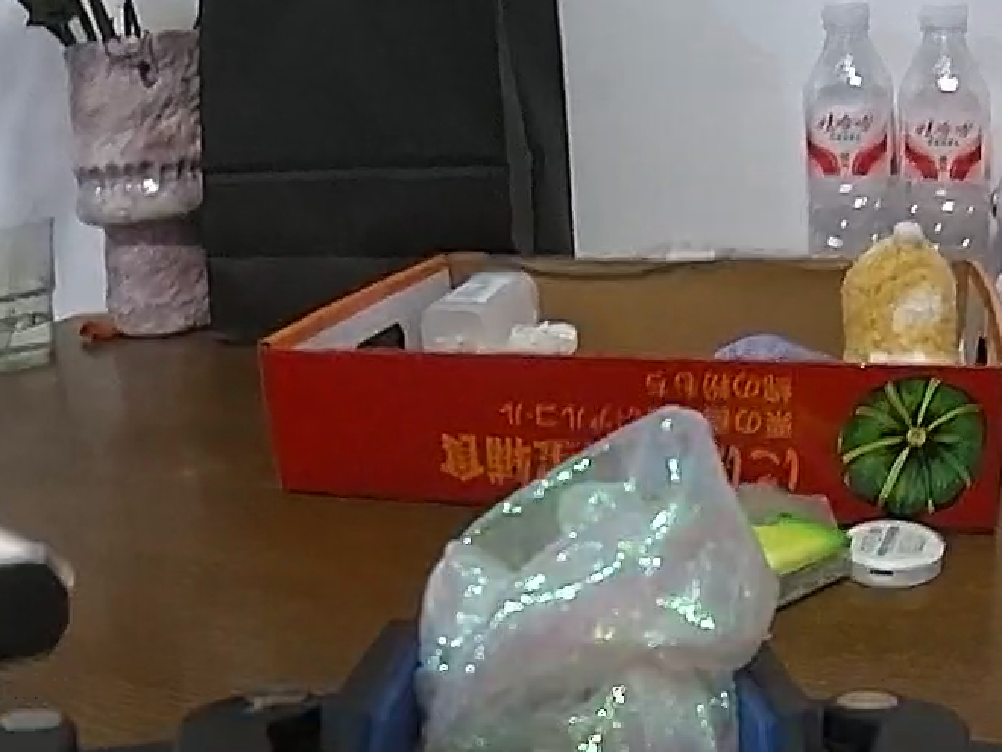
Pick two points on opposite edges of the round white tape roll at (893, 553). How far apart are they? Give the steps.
True span: about 3.7 cm
Edge pixels: (847, 554), (945, 554)
Span in pixels = 945 - 847 = 98 px
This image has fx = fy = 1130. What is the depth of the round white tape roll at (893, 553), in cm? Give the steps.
Depth = focal length * true span / span in pixels = 1130 * 3.7 / 98 = 42.7 cm
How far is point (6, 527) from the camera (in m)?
0.488
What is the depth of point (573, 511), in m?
0.133
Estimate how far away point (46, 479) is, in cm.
55.6
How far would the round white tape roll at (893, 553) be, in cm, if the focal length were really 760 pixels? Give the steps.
Depth = focal length * true span / span in pixels = 760 * 3.7 / 98 = 28.7 cm
